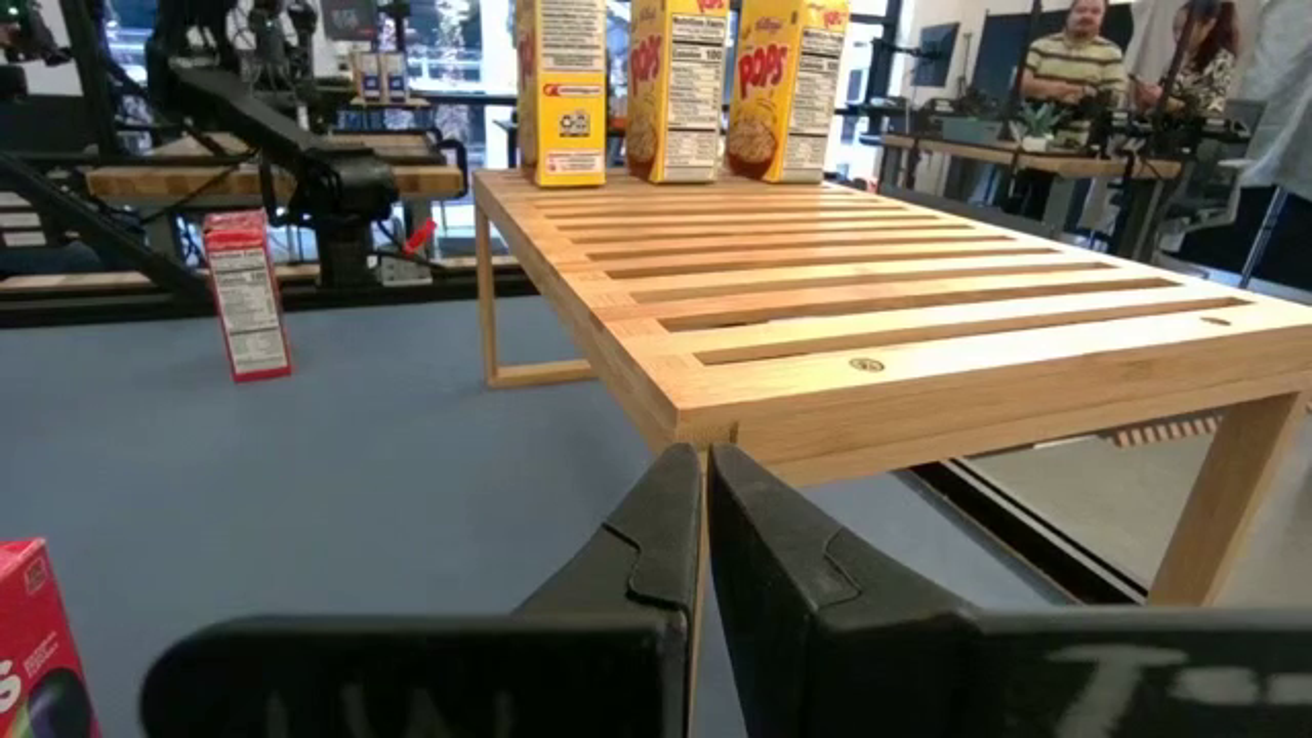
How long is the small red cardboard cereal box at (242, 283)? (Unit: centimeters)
~13.2 centimeters

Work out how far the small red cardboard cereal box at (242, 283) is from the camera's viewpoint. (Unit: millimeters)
~510 millimeters

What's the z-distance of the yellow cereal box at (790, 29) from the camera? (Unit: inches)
~16.7 inches

